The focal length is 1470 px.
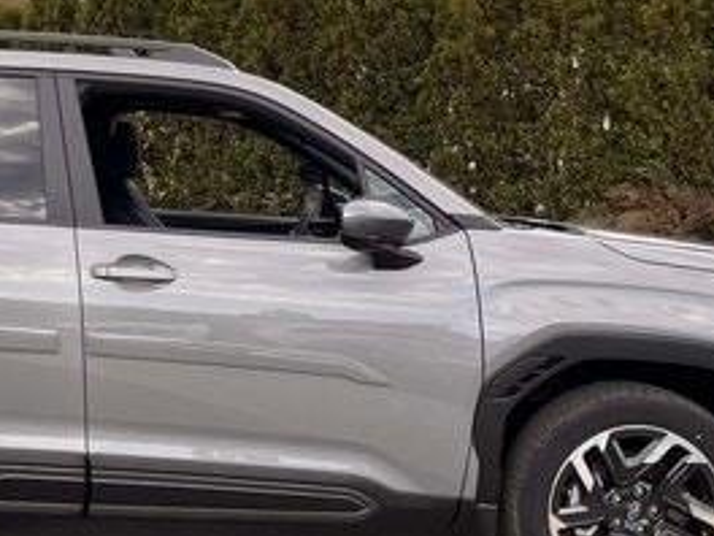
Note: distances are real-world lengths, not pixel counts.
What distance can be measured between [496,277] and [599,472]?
68 cm

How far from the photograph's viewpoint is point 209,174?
11780 mm

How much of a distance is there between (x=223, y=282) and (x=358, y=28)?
7.96m

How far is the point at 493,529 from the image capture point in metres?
4.76

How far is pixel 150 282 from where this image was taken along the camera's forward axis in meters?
4.49

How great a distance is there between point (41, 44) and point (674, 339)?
2.27 metres

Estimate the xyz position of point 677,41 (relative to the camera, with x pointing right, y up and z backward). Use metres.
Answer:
(2.40, 1.71, -11.36)

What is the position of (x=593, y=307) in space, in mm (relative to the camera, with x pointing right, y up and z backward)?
(724, -119, -4651)

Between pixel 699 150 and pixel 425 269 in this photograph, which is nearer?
pixel 425 269

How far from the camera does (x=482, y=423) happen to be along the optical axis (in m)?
4.62

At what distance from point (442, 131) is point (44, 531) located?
700 cm

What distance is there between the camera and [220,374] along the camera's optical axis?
450 cm

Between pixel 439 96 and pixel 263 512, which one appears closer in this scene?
pixel 263 512

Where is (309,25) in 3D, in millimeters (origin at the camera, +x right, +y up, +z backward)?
(-404, 2067, -12484)

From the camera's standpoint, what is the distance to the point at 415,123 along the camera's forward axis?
12.1 meters

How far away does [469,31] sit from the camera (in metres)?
11.8

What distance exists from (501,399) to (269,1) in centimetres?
839

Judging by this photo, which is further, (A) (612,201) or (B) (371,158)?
(A) (612,201)

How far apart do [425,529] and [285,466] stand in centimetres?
52

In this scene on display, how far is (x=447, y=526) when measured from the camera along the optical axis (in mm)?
4751

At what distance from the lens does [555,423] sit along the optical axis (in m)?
4.64
